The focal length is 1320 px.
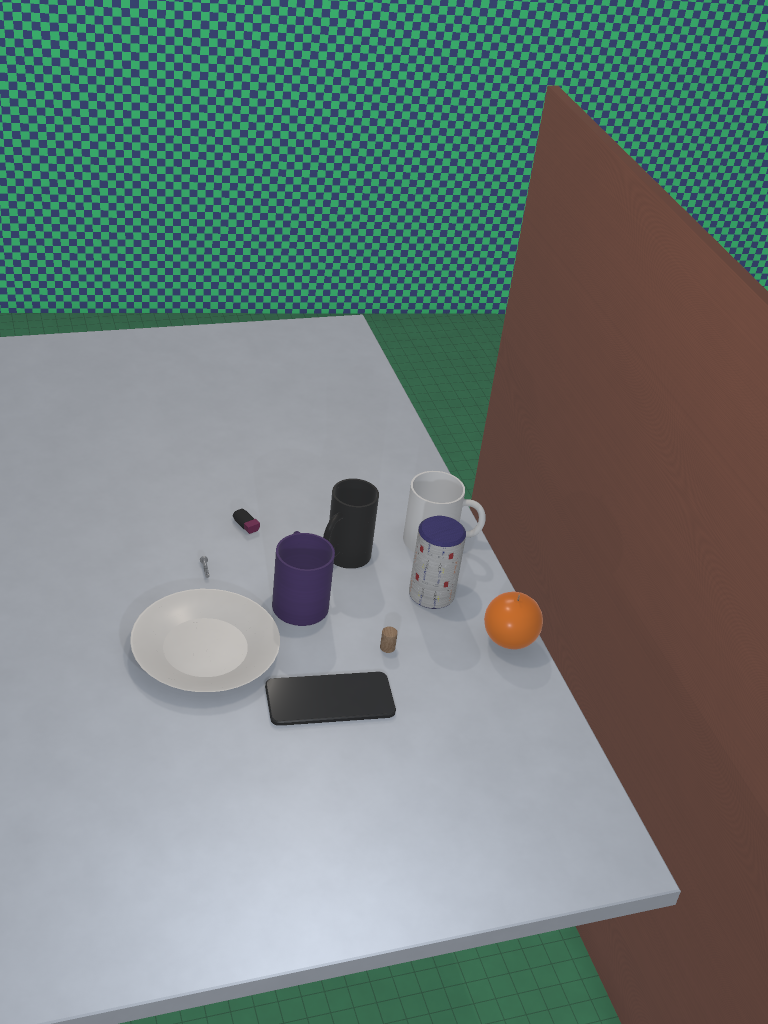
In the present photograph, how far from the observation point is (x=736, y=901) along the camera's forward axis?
6.548ft

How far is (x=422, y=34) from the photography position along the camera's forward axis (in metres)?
3.820

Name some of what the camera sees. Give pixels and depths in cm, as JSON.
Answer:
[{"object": "phone", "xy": [329, 698], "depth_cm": 169.9}, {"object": "mug", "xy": [352, 522], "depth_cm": 186.3}]

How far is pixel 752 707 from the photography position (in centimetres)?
189.8

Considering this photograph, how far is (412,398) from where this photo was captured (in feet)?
13.122

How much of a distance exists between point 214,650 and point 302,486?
0.391m

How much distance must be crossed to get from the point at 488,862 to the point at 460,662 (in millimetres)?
326

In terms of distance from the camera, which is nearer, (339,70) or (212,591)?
(212,591)

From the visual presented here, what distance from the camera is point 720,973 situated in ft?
6.773

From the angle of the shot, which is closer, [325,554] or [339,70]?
[325,554]

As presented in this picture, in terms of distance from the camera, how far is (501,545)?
9.023 ft

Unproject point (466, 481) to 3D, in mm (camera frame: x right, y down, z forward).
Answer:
(230, -85, 3697)

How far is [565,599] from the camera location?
2474 millimetres

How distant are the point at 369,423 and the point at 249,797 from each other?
0.815m

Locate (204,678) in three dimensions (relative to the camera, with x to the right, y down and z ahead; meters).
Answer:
(-0.231, 0.215, 1.707)

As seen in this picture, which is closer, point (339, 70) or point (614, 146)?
point (614, 146)

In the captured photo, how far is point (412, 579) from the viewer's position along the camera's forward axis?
185.8cm

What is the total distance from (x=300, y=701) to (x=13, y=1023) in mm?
527
